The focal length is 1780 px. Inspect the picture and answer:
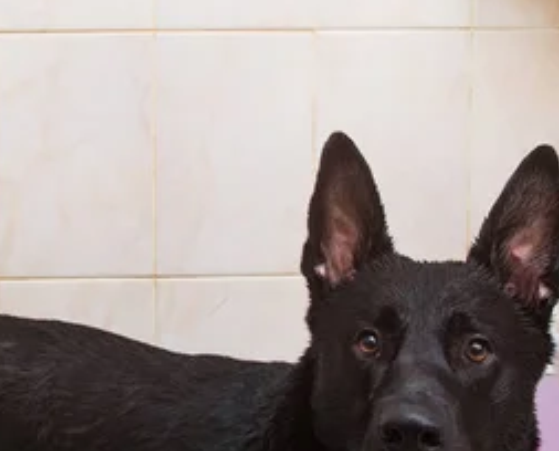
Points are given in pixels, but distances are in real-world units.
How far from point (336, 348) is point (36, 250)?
0.90m

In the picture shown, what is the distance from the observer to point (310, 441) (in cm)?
175

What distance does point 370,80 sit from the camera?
8.41 feet

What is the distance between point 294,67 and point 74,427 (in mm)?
788

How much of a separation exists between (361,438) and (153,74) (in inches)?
38.8

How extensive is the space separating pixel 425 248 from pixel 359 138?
189mm

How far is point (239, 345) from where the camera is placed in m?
2.59

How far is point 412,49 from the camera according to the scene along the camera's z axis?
8.41 ft

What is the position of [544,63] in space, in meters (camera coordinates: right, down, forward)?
(0.38, -0.23, 2.59)

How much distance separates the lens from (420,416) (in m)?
1.60

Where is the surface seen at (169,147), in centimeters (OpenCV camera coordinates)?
(-16, -11, 254)

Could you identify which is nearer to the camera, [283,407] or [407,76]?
[283,407]

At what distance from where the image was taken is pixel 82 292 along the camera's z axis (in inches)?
101

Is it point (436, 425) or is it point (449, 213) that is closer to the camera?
point (436, 425)

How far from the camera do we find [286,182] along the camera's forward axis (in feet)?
8.41

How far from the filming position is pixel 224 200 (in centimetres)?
256

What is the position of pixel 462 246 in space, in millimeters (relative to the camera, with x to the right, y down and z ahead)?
(264, 31, 2601)

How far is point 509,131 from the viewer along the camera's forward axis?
259cm

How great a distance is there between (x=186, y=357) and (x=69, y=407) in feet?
0.55

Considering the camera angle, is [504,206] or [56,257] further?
[56,257]

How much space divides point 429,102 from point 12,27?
1.98 ft
